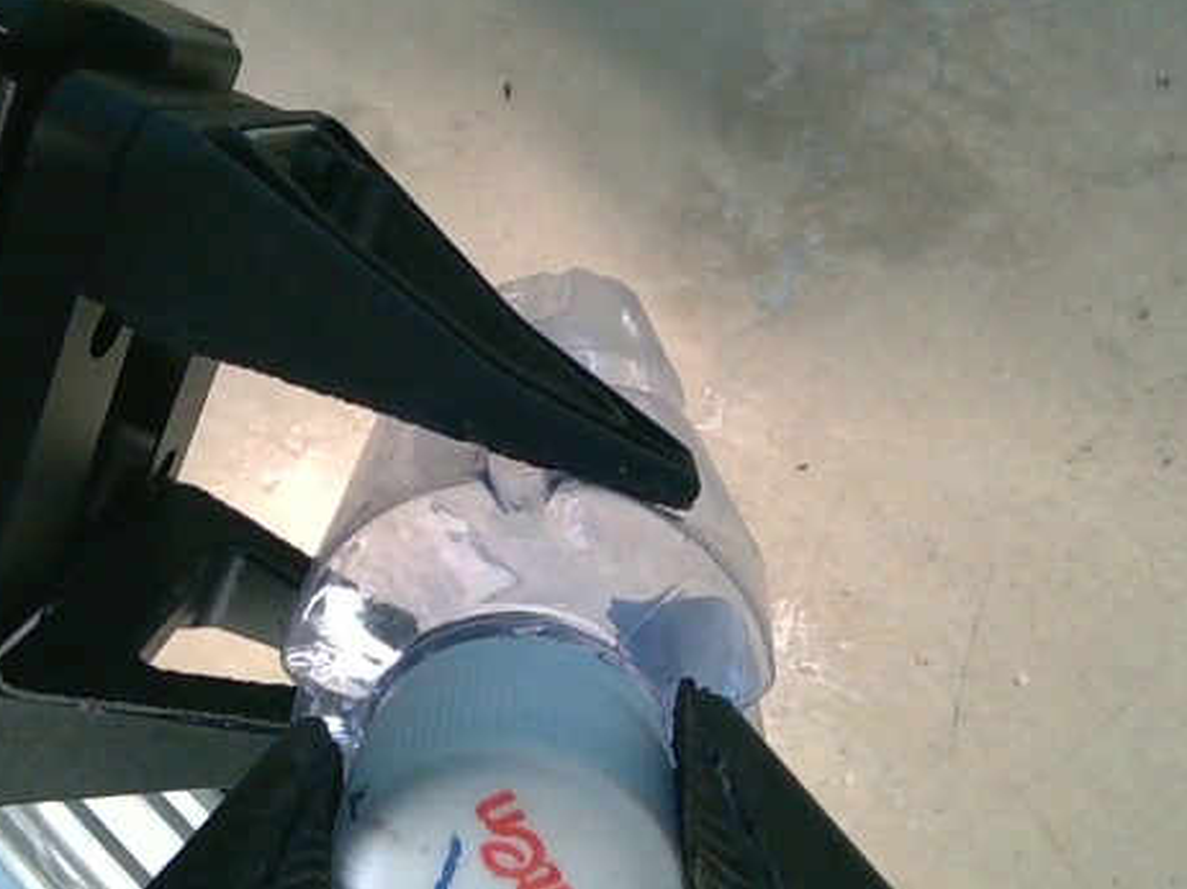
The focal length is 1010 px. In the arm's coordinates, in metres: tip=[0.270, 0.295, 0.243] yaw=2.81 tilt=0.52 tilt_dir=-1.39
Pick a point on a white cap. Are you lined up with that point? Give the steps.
White cap: at (509, 887)
Spot straight below the gripper: (511, 756)
Error right in the image ≈ 0.003 m
Error up in the image ≈ -0.006 m
Image right, in the arm's axes = (cos(yaw), sin(yaw)) = (cos(2.81), sin(2.81)) = (-0.946, 0.326)
Image up, in the arm's axes = (-sin(yaw), cos(yaw)) = (-0.326, -0.946)
Move = error right × image right + error up × image up = 0.003 × (-0.946, 0.326) + (-0.006) × (-0.326, -0.946) = (-0.001, 0.007) m
Goal = tip + move = (0.270, 0.295) + (-0.001, 0.007) = (0.269, 0.302) m
Length of the move = √((-0.001)² + 0.007²) = 0.007 m
Lined up (within 0.02 m)? 0.007 < 0.02, so yes
